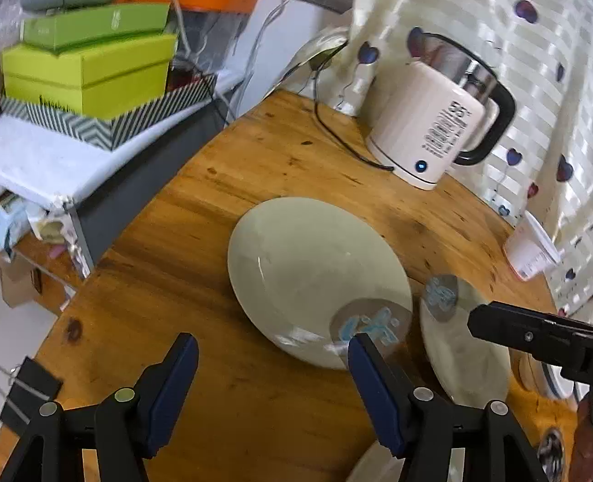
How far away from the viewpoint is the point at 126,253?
0.173 m

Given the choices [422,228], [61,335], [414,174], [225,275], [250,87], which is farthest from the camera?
[250,87]

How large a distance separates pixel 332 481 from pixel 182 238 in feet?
0.652

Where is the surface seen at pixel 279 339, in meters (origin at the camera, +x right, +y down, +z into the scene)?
(-0.010, 0.058, 0.157)

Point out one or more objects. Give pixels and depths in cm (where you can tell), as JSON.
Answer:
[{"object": "pink cup", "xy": [529, 252]}, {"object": "white kettle", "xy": [433, 129], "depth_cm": 35.3}, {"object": "round wooden table", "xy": [227, 417], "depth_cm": 13.1}, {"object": "binder clip", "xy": [26, 389]}, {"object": "cream plate", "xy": [469, 353], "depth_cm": 22.3}, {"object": "cream bowl", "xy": [309, 270], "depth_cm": 21.2}]

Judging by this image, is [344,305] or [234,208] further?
[234,208]

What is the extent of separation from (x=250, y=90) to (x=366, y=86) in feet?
0.813

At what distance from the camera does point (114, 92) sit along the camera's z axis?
9.09 inches

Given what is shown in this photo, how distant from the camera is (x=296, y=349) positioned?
15.6cm

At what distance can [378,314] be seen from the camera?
0.201m

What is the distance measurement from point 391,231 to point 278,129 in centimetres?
20.4

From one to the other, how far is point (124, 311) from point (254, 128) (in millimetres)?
284

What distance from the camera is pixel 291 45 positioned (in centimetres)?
48.5

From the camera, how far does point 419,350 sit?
212 millimetres

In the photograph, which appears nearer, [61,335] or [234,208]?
[61,335]

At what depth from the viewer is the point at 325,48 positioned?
38.4 cm

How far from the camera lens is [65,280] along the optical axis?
0.371 m

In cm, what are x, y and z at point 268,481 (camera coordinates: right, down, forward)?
(-1.2, 13.3, 11.3)
